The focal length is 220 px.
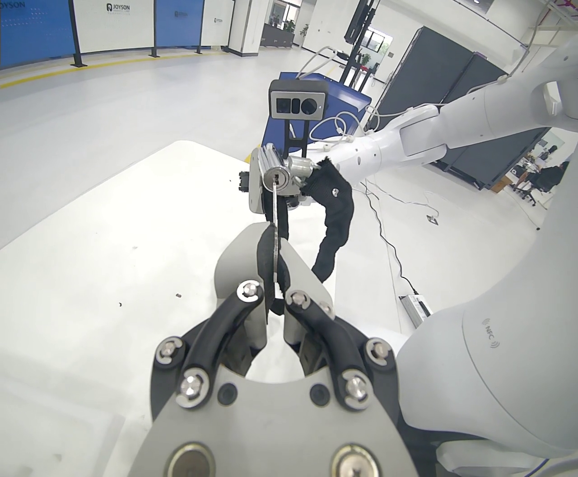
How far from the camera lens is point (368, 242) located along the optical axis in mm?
1727

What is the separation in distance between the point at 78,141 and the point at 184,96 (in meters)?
1.52

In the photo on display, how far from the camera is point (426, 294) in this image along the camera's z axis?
1525 millimetres

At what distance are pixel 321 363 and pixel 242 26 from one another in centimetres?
634.3

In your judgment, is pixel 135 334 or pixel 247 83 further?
pixel 247 83

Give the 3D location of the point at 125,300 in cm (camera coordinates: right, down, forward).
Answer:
(-24.3, 9.4, 33.9)

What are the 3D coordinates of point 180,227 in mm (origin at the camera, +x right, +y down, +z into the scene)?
(-212, -33, 477)

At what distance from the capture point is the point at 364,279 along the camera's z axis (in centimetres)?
143.5

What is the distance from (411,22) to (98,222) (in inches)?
278.39

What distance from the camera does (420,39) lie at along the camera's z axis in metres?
2.58

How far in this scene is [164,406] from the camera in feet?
0.18

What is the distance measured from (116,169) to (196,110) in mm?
1396

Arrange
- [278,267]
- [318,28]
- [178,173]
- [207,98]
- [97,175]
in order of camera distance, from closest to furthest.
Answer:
[278,267] < [178,173] < [97,175] < [207,98] < [318,28]

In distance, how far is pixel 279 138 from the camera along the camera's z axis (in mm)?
1151

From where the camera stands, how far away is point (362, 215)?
196.8 cm

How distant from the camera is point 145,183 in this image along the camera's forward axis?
0.53m

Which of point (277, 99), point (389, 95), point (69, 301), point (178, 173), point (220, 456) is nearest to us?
point (220, 456)

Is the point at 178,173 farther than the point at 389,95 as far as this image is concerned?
No

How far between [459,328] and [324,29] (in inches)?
299.84

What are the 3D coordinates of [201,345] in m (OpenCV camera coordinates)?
(-0.025, 0.034, 0.070)

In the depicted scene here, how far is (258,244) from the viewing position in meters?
0.11

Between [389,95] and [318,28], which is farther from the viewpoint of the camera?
[318,28]
